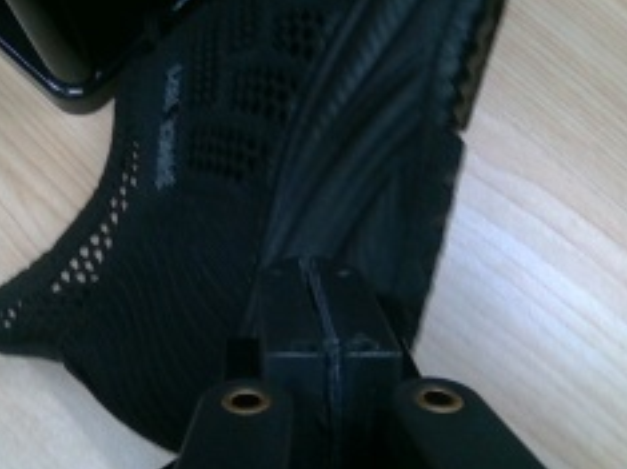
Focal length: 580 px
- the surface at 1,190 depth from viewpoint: 201 millimetres
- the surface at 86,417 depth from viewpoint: 184 millimetres
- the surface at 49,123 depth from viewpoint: 209 millimetres
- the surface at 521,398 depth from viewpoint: 201 millimetres
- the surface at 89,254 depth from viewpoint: 177 millimetres
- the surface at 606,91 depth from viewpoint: 235 millimetres
